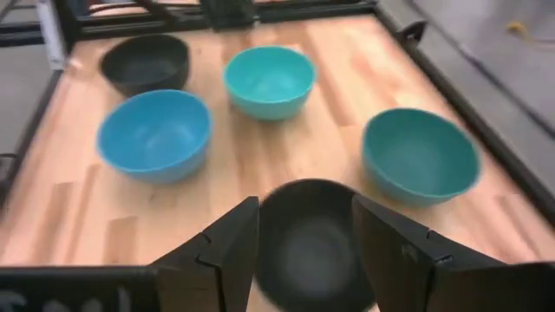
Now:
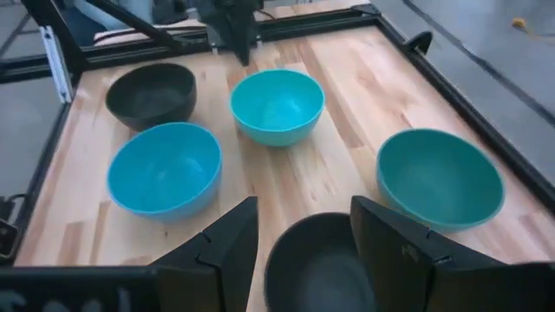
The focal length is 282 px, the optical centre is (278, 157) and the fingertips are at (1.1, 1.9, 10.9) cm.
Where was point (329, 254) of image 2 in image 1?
[313, 220]
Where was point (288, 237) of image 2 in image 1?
[272, 199]
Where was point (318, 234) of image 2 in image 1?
[303, 200]
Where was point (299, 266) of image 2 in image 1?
[282, 229]
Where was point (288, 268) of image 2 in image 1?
[271, 228]
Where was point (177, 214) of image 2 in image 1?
[166, 176]
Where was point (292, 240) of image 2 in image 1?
[277, 203]
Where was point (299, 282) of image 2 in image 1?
[281, 244]
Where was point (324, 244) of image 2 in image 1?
[308, 210]
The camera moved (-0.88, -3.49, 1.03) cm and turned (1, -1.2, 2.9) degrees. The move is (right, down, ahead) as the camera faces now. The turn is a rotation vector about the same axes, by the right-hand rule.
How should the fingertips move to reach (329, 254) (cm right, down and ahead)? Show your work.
Match in image 1: (313, 220)
Lens distortion: small
Corrected for the turn = (313, 220) rotated by (-1, 1.2, -2.9) degrees = (322, 223)
Parallax in y = 223 - 254 = -31 px
Pixels from centre = 223 - 157 = 66 px
Depth = (focal length · move down - pixels from centre · move ahead) / parallax = (282 · (-3.49) - 66 · 1.03) / (-31) = (-984.18 - 67.98) / (-31) = -1052.16 / (-31) = 33.9 cm
Right of the camera = (x - centre x) · depth / focal length = (329 - 278) · 33.9 / 282 = 6.1 cm
Down from the camera = (y - centre y) · depth / focal length = (254 - 157) · 33.9 / 282 = 11.7 cm
Offset = (right, down, depth) - fingertips = (6.1, 11.7, 33.9) - (1.1, 1.9, 10.9) = (5.0, 9.8, 23.0) cm
Is that point where the fingertips would close? no
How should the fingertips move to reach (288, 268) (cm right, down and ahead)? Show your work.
Match in image 1: (271, 228)
Lens distortion: small
Corrected for the turn = (271, 228) rotated by (-1, 1.2, -2.9) degrees = (281, 233)
Parallax in y = 233 - 268 = -35 px
Pixels from centre = 233 - 157 = 76 px
Depth = (focal length · move down - pixels from centre · move ahead) / parallax = (282 · (-3.49) - 76 · 1.03) / (-35) = (-984.18 - 78.28) / (-35) = -1062.46 / (-35) = 30.4 cm
Right of the camera = (x - centre x) · depth / focal length = (288 - 278) · 30.4 / 282 = 1.1 cm
Down from the camera = (y - centre y) · depth / focal length = (268 - 157) · 30.4 / 282 = 12.0 cm
Offset = (right, down, depth) - fingertips = (1.1, 12.0, 30.4) - (1.1, 1.9, 10.9) = (0.0, 10.1, 19.5) cm
Is that point where the fingertips would close? no
